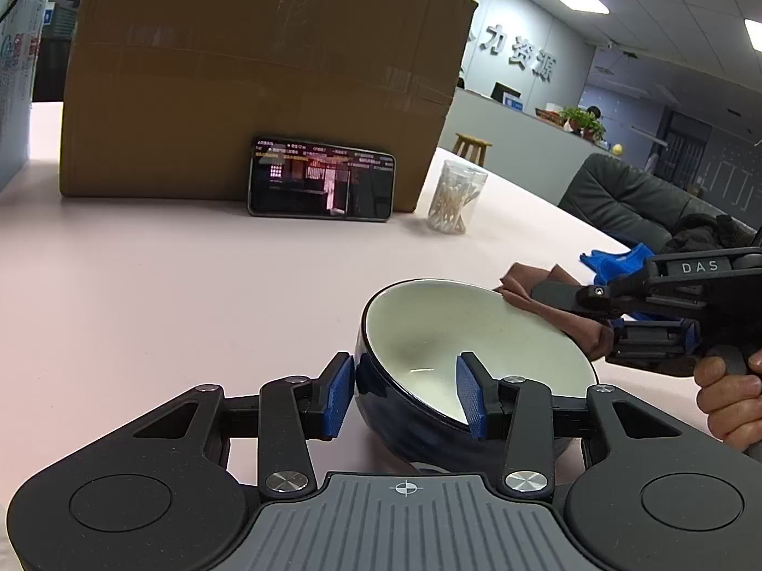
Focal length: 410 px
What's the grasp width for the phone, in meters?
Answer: 0.069 m
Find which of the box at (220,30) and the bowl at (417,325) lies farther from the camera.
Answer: the box
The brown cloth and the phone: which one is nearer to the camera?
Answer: the brown cloth
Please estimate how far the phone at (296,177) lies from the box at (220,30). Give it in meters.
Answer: 0.151 m
